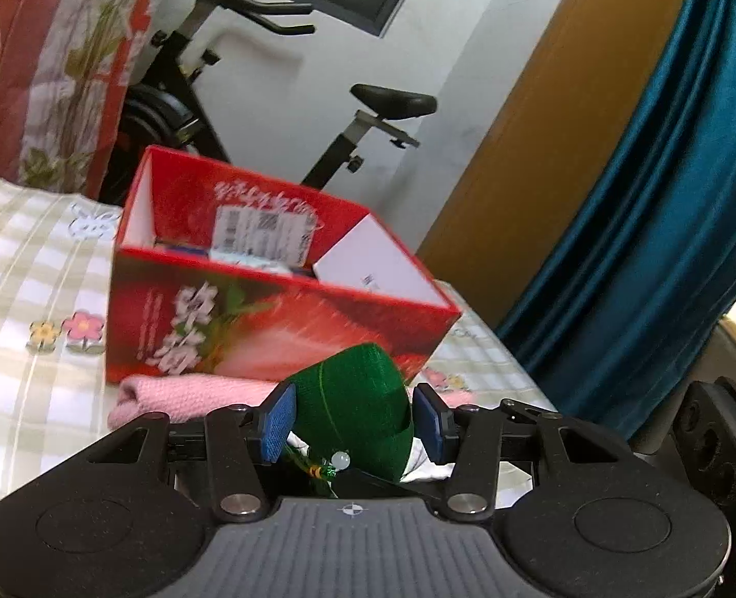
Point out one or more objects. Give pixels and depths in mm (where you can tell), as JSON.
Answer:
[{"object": "open red box", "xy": [268, 322], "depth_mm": 278}, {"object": "green stuffed toy", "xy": [355, 415], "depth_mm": 141}, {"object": "pink towel", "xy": [181, 397], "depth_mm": 236}, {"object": "checked bedsheet", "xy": [11, 281]}, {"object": "exercise bike", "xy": [361, 122], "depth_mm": 1008}, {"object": "white wall", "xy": [268, 122], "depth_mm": 1209}]

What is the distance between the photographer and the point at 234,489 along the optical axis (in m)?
0.062

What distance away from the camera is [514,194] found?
2.703ft

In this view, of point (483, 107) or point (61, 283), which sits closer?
point (61, 283)

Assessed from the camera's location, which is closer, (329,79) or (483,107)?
(483,107)

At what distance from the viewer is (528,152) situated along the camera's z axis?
2.533 ft

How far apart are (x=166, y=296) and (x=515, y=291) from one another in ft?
2.959

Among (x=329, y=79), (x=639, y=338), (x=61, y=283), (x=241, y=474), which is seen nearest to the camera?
(x=241, y=474)

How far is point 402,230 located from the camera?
3.917ft

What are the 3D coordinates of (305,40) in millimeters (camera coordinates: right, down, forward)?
(-204, -881, 1081)

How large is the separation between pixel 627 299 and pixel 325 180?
86.1 centimetres

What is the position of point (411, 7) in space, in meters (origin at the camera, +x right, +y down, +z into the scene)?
(0.164, -1.014, 1.053)

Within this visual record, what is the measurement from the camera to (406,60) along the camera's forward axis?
1.161 meters

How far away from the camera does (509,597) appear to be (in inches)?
1.49

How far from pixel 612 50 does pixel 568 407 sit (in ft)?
2.835

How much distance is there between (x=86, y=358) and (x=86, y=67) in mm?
686

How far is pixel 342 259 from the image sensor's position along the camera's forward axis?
1.671ft

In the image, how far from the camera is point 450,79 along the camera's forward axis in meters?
1.175
